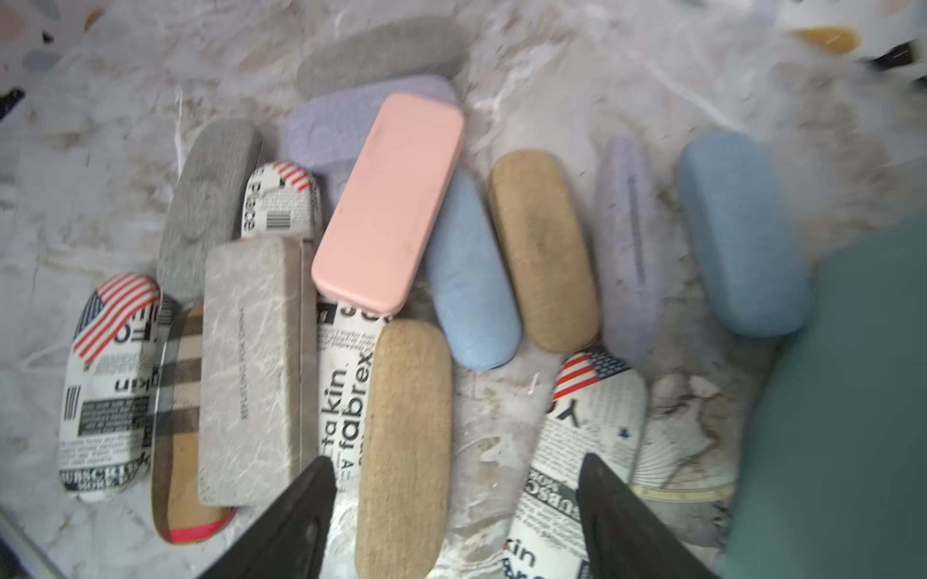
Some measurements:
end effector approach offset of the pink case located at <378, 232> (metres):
0.161
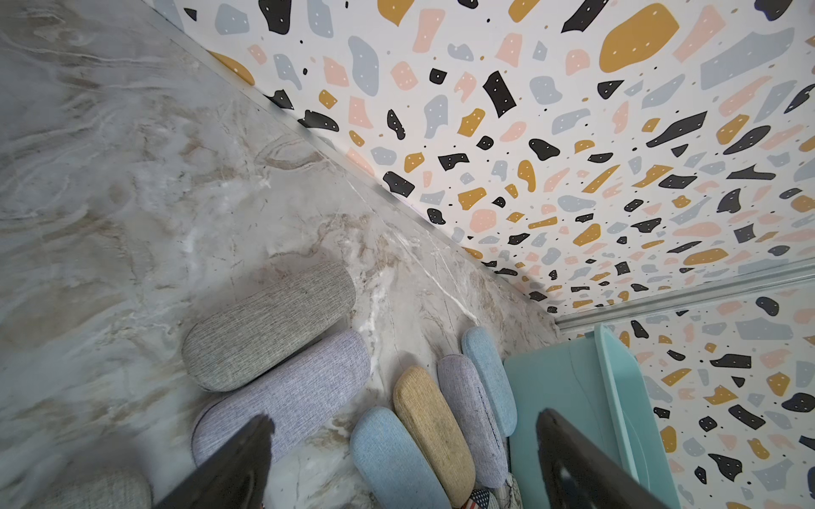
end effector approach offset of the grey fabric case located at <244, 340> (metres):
0.112
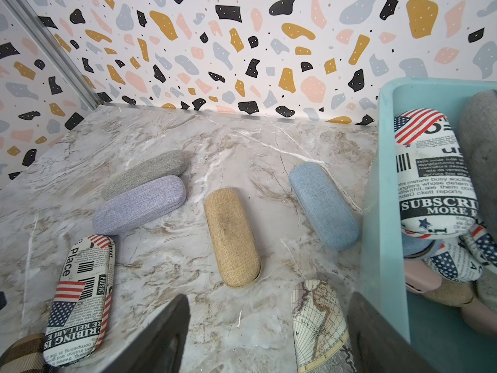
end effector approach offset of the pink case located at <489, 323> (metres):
0.072
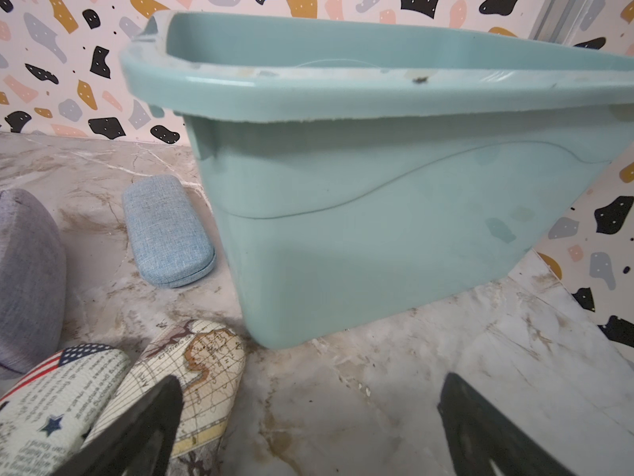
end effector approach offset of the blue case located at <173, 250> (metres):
0.126
